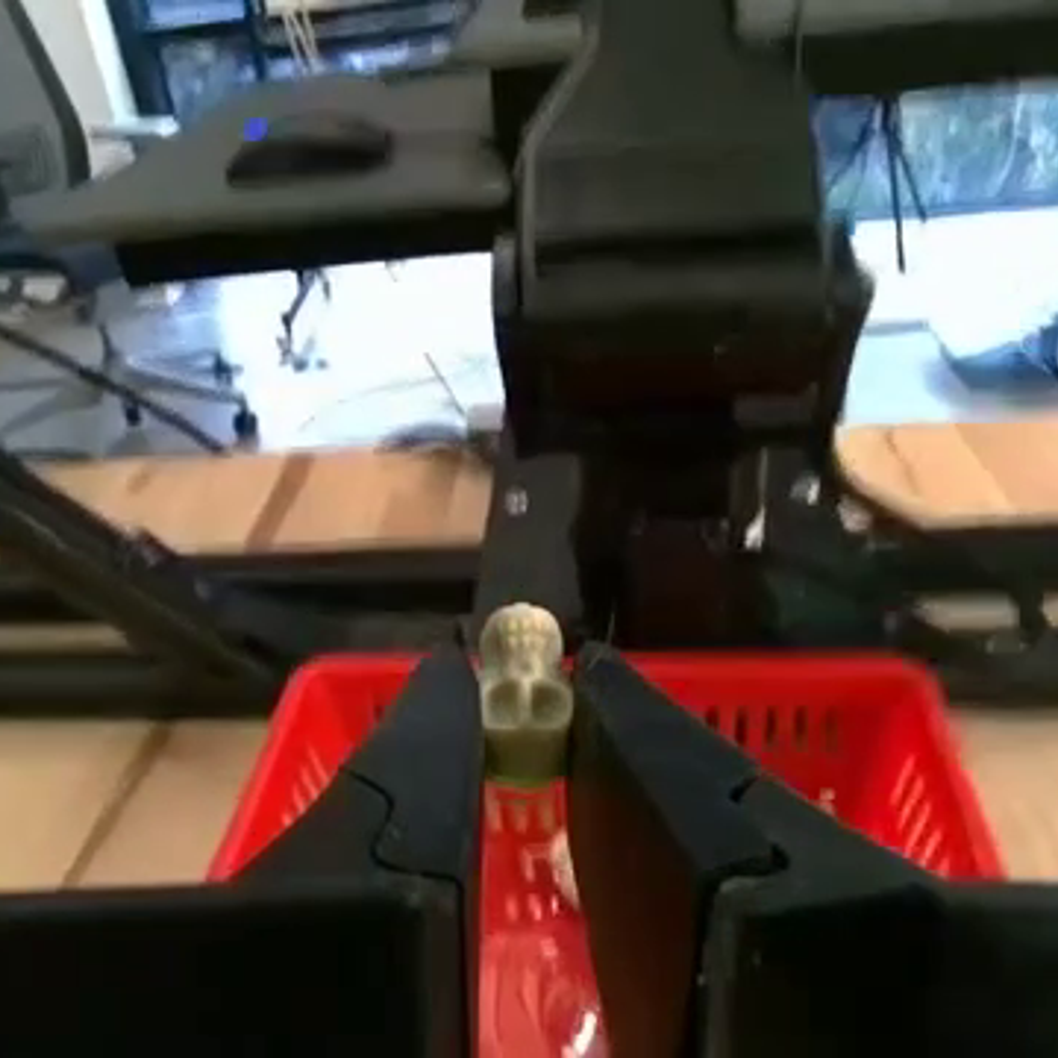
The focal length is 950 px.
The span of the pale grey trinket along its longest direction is 2.0 centimeters.
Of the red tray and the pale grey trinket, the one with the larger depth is the red tray.
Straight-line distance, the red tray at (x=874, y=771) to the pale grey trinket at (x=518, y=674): 16.4 centimeters.
